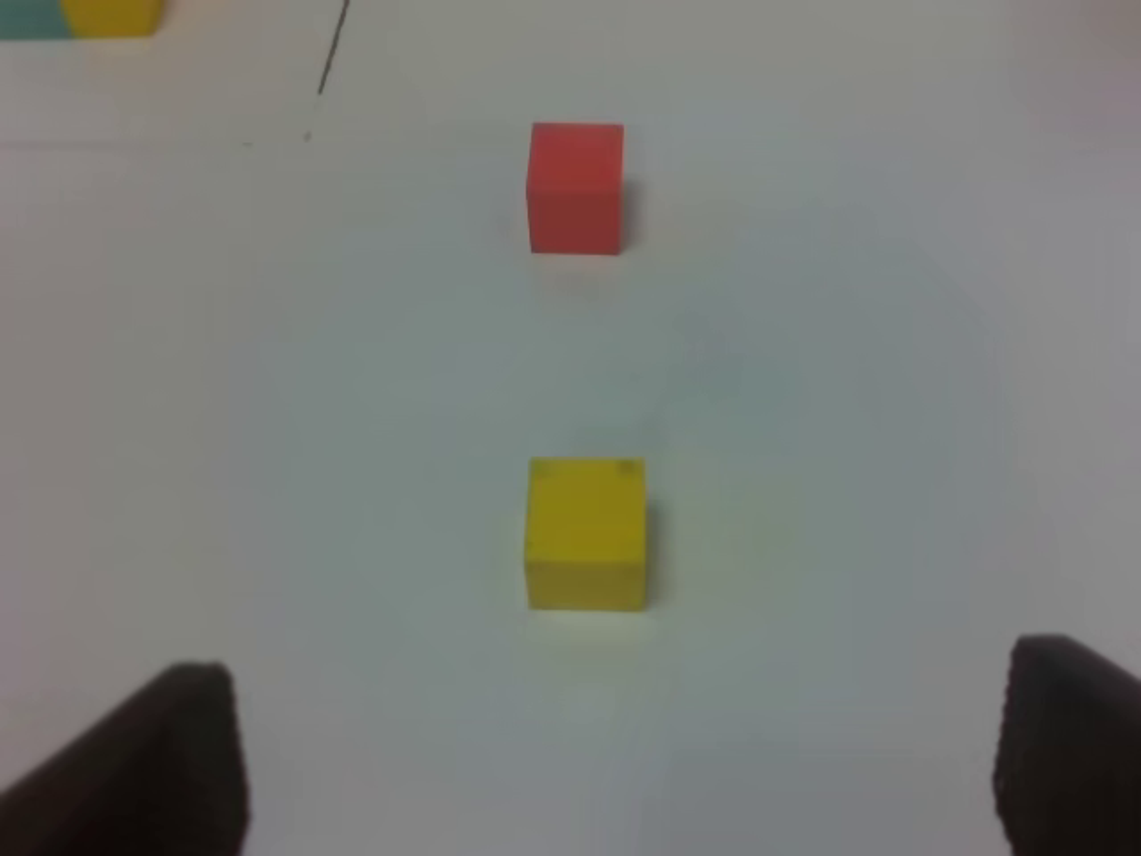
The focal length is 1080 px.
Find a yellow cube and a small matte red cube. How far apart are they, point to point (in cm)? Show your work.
Yellow cube: at (583, 551), depth ≈ 35.0 cm
Small matte red cube: at (576, 159), depth ≈ 45.6 cm
Difference across the image ≈ 15.3 cm
Depth difference = 45.6 − 35.0 = 10.6 cm
Total distance = √(difference across the image² + depth difference²) = √(15.3² + 10.6²) = 18.6 cm
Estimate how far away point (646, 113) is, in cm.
53.9
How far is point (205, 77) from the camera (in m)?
0.558
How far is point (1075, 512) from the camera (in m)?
0.401
